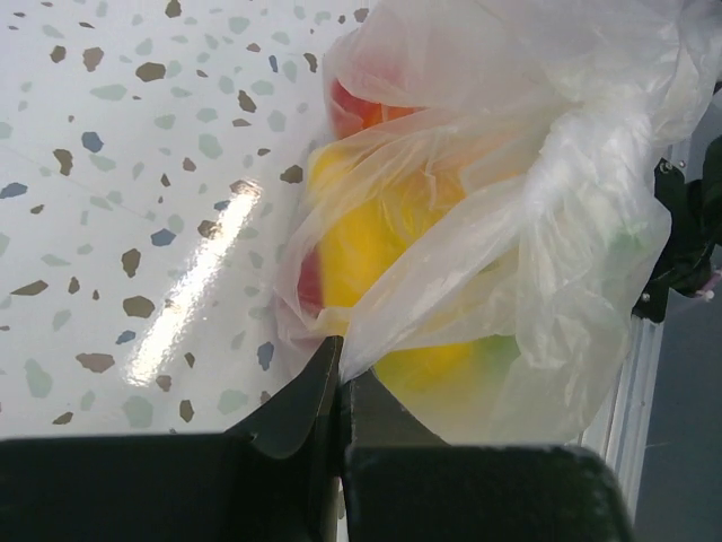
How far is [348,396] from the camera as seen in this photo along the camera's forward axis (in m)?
0.095

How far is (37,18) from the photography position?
30.6cm

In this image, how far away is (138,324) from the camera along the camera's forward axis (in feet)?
0.931

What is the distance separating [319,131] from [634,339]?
36.4cm

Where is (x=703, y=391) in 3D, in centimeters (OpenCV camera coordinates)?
(35.0, 12.2, 45.4)

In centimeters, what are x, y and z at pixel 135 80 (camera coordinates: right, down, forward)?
(-17.1, -14.3, 32.1)

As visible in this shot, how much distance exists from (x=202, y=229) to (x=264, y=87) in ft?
0.436

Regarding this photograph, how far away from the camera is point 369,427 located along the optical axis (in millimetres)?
78

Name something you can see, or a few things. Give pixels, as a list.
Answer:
- plastic bag (564, 215)

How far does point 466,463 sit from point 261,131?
351mm

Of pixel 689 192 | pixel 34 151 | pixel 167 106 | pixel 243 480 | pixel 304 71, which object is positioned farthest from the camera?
pixel 689 192

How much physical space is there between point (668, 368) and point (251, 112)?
0.468m

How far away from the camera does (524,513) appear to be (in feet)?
0.100

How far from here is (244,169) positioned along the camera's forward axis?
1.097ft

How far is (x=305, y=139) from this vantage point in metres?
0.359

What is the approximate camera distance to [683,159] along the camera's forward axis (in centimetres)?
53.2

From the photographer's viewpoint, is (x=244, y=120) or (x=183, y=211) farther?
(x=244, y=120)

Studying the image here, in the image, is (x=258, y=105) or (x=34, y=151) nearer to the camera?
(x=34, y=151)
